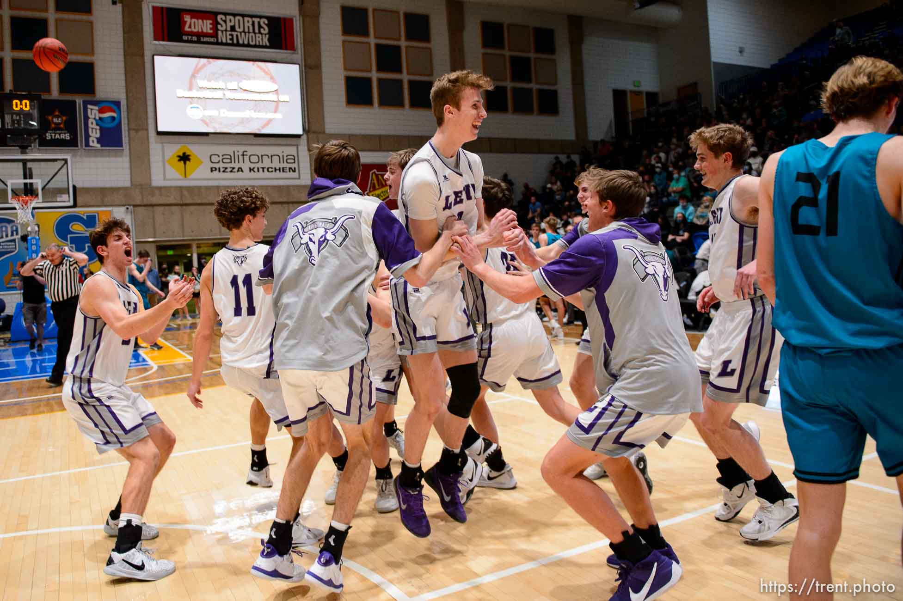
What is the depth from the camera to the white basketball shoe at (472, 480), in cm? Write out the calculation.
Edges: (477, 461), (463, 505)
True size across the line of sight ~ 28.3 cm
Size in pixels = sqrt((477 - 463)**2 + (505 - 461)**2) = 46 px
Focal length ~ 690 px
Depth = focal length * true size / size in pixels = 690 * 28.3 / 46 = 424.5 cm
